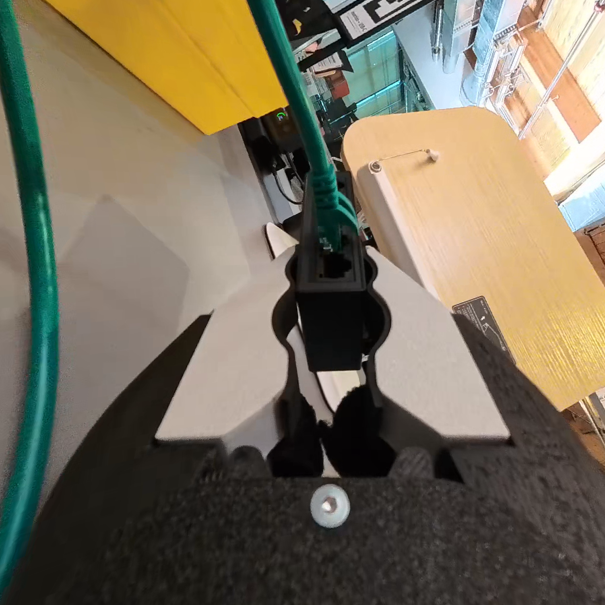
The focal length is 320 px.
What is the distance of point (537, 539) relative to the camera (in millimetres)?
45

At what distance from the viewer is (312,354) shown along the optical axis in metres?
0.132

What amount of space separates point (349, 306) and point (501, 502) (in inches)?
2.70

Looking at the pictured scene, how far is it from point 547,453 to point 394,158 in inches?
12.83

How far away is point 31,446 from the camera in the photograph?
3.96 inches

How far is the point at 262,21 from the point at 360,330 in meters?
0.093

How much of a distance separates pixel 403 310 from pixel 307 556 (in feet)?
0.209

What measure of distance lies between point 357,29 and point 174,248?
0.944 metres

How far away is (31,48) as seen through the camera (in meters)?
0.157

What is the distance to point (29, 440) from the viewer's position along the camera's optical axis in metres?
0.101

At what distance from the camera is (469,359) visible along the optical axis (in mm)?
77

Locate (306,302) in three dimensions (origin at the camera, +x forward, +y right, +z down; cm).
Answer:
(11.1, 0.2, -0.1)

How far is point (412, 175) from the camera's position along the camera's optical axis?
32.2 cm

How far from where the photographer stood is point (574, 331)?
304mm

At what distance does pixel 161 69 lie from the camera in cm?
22.8

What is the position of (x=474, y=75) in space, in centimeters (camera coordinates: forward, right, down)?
(402.4, 238.5, -314.9)

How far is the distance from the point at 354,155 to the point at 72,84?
0.227 metres

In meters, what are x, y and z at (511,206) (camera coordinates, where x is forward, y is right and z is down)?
(0.331, 0.235, -0.109)
